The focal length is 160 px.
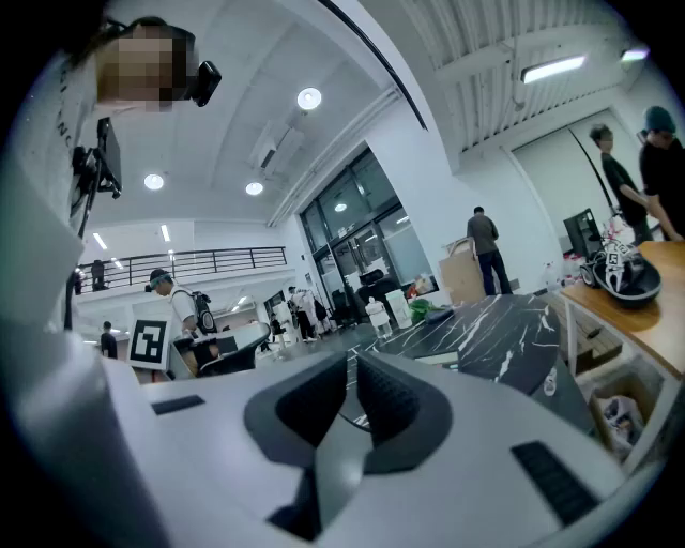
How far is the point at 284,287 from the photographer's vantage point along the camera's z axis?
18.715 feet

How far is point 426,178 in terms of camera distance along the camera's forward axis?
2.73m

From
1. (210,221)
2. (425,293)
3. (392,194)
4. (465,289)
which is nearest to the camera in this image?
(465,289)

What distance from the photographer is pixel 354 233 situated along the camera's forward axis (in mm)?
4390

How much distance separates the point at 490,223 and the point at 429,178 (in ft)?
4.73

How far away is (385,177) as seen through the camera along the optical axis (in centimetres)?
361.6

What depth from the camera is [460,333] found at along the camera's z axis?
45.0cm

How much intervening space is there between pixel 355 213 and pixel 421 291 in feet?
8.94

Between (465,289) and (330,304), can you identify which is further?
(330,304)

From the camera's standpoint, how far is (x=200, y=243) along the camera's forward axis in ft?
12.54

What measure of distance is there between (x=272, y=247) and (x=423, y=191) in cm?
490.7

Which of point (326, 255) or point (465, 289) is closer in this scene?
point (465, 289)

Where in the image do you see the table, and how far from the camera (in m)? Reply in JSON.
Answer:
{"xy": [492, 322], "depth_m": 0.398}

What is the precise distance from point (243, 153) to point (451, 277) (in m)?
5.88

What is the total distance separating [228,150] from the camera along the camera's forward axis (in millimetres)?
3139

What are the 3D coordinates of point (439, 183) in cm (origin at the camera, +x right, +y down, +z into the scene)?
(177.7, -169.9, 260.4)

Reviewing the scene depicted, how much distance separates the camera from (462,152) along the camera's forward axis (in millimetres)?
2207

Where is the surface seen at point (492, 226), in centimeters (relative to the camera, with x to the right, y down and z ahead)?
(229.6, -72.5, 196.3)
